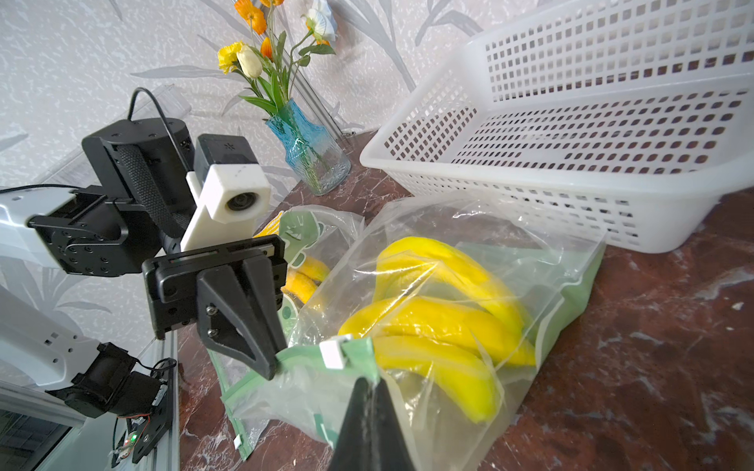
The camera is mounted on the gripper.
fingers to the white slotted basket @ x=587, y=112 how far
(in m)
about 0.389 m

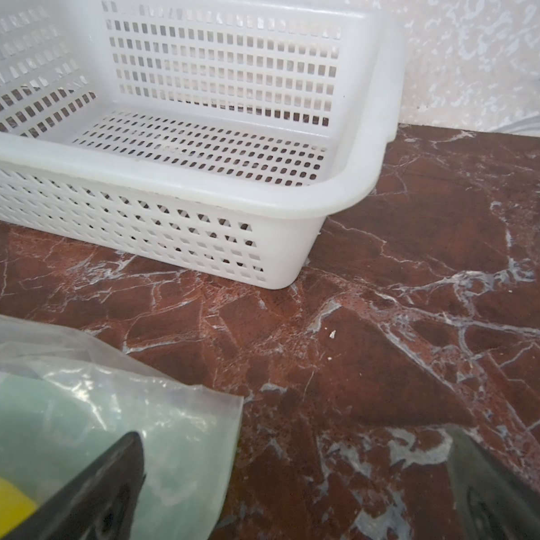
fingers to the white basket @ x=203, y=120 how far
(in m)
about 0.339 m

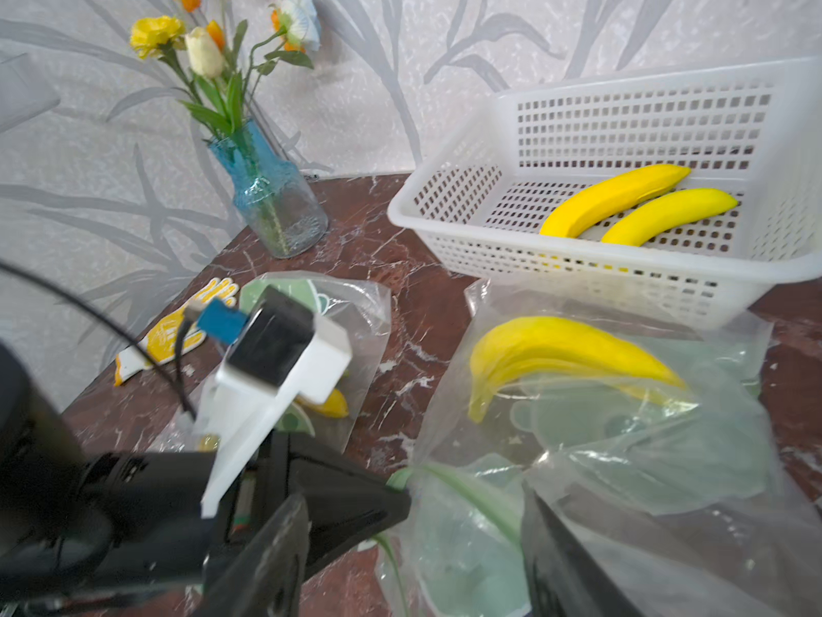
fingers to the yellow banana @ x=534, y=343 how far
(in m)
about 0.202 m

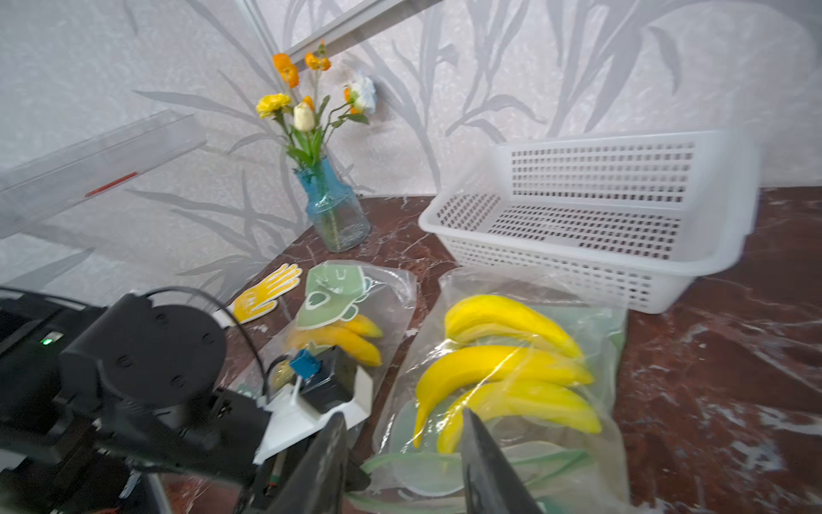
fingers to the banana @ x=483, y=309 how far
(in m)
about 0.263 m

